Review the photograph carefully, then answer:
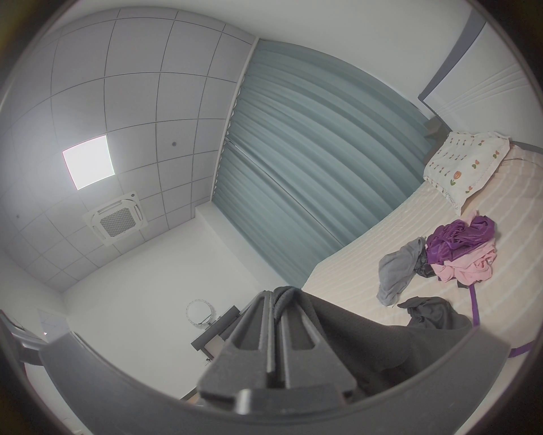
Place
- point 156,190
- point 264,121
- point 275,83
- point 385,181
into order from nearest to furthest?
point 385,181
point 275,83
point 264,121
point 156,190

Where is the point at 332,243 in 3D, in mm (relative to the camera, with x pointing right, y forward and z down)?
(850, 1924, 353)

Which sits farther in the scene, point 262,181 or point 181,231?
point 181,231

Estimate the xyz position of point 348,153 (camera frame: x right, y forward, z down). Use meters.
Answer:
(0.812, 1.362, -0.678)

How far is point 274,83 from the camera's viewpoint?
143.5cm

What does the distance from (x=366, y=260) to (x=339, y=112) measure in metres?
1.411

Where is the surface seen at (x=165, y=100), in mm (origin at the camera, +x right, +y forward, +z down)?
(-1235, 1177, -1361)

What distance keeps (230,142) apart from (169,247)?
8.209 feet

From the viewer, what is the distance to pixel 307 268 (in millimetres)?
2422

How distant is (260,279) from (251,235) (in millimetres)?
918

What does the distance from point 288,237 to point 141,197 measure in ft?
8.203

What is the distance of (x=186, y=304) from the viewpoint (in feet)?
7.520

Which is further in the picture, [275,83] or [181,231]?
[181,231]

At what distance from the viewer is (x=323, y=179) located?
1647 millimetres

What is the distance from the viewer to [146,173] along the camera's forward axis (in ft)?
5.490

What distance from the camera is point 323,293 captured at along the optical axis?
1017mm

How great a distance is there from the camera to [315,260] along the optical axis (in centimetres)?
223.3

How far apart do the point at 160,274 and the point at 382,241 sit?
11.489 feet

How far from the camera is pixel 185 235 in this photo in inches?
121.42

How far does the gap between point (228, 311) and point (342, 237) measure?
2202 millimetres

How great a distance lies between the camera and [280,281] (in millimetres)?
2933

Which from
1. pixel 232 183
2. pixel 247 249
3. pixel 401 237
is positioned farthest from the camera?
pixel 247 249

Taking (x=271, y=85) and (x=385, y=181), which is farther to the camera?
(x=271, y=85)
